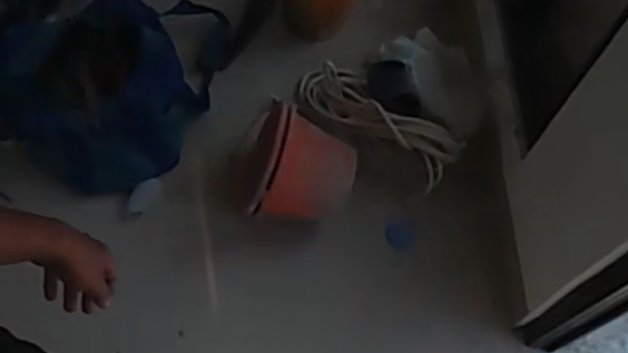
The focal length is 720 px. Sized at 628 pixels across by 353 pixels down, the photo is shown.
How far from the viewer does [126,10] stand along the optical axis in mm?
1507

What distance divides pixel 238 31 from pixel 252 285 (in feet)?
1.942

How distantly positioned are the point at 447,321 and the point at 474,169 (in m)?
0.310

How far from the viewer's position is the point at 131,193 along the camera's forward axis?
5.066ft

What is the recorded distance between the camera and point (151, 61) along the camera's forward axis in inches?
59.67

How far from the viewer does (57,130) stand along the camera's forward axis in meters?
1.525

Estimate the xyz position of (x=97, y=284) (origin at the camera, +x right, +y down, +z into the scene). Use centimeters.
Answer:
(-22.3, 11.1, 71.9)

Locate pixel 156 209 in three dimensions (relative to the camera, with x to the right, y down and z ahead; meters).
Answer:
(-0.339, 0.072, 1.523)

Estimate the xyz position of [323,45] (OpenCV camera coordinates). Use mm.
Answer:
(18, -300, 1680)

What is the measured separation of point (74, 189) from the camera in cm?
153.4

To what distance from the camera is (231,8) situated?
1787mm

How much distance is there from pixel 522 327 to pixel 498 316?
0.198 ft

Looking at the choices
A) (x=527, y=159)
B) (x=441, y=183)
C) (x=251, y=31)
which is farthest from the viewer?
(x=251, y=31)

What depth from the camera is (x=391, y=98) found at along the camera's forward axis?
1.610 metres

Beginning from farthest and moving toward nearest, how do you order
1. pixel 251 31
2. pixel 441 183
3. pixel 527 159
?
pixel 251 31 → pixel 441 183 → pixel 527 159

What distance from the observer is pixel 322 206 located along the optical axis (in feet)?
5.013

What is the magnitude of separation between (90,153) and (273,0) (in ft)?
1.753

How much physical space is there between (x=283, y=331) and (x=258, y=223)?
0.230 metres

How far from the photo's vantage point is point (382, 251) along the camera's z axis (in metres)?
1.525

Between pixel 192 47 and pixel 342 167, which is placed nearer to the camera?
pixel 342 167

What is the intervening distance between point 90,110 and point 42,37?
0.664ft

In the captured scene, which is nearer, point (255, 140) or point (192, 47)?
point (255, 140)

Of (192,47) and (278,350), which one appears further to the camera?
(192,47)
